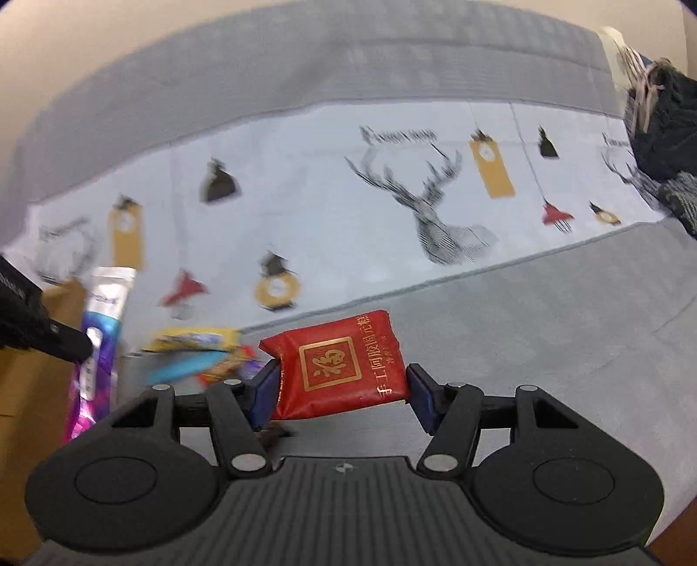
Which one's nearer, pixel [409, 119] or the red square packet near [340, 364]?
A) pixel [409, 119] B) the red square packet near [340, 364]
B)
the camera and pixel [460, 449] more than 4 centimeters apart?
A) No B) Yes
B)
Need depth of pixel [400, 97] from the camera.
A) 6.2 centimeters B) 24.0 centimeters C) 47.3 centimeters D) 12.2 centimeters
C)
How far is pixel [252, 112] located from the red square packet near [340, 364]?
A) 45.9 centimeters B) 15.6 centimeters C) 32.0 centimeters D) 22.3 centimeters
A)
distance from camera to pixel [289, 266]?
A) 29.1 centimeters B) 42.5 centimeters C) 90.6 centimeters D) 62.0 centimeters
B)
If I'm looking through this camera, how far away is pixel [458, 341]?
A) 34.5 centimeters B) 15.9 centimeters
A)
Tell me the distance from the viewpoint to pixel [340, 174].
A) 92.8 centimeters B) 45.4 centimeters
B)
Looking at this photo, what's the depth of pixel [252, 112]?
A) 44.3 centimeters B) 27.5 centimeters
A)
